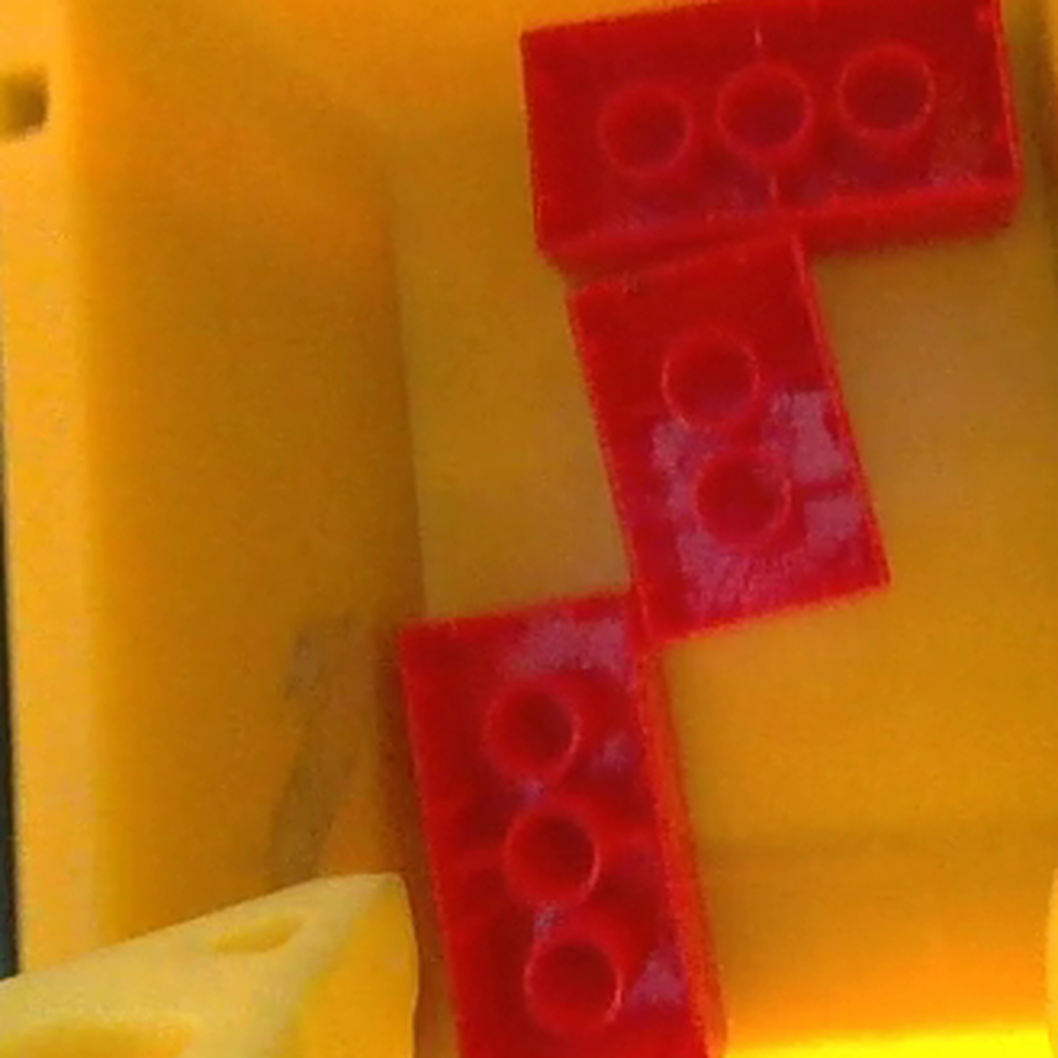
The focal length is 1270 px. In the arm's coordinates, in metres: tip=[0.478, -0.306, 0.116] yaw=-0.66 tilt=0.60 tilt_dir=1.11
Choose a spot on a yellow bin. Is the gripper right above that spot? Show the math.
Yellow bin: at (191, 336)
Where the gripper would land: (806, 796)
Offset right in the picture ~ -0.061 m
Offset up in the picture ~ 0.055 m
Picture right, in the arm's axes = (cos(yaw), sin(yaw)) = (cos(-0.66), sin(-0.66)) = (0.790, -0.613)
Picture up, in the arm's axes = (-sin(yaw), cos(yaw)) = (0.613, 0.790)
Move = offset right * picture right + offset up * picture up = -0.061 * (0.790, -0.613) + 0.055 * (0.613, 0.790) = (-0.014, 0.081) m
Target = tip + move = (0.478, -0.306) + (-0.014, 0.081) = (0.464, -0.225) m
Distance to move = sqrt((-0.014)**2 + 0.081**2) = 0.082 m
Lined up (within 0.02 m)? 0.082 >= 0.02, so no
